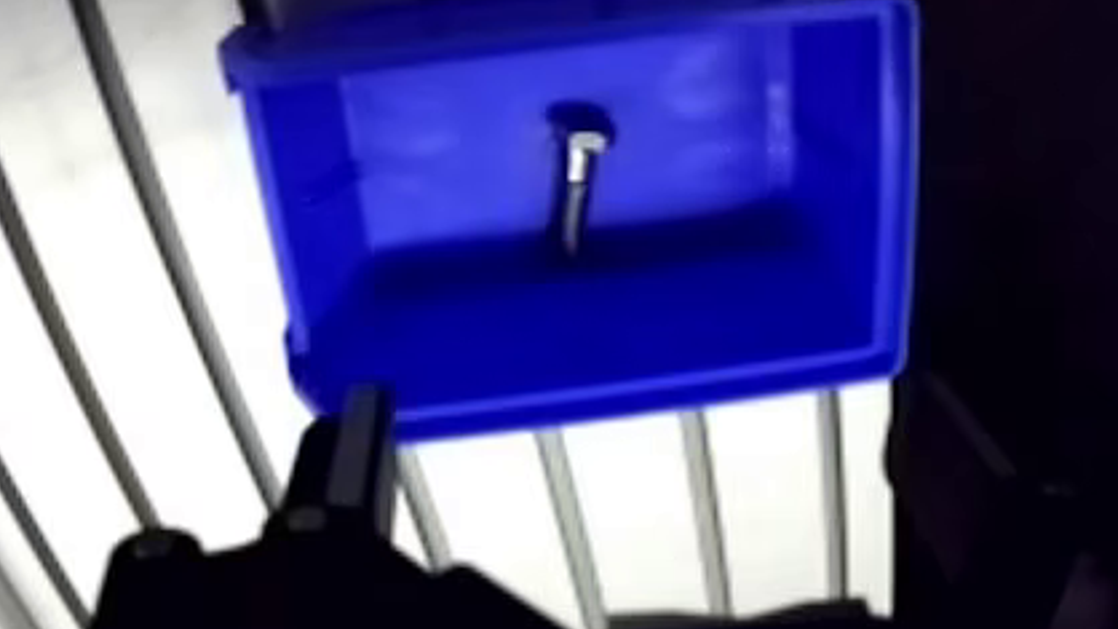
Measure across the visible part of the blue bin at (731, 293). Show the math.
Actual size ≈ 17.0 cm
Edge pixels: (273, 238), (914, 163)
Size in the image = √((914 − 273)² + (238 − 163)²) = 645 px
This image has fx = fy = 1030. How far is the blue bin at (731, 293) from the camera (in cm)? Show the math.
Depth = focal length × actual size / size in the image = 1030 × 17.0 / 645 = 27.1 cm
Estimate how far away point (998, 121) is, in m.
1.27
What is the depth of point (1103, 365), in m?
1.45
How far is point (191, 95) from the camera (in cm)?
29.6
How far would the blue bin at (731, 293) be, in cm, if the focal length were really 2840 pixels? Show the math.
Depth = focal length × actual size / size in the image = 2840 × 17.0 / 645 = 74.9 cm
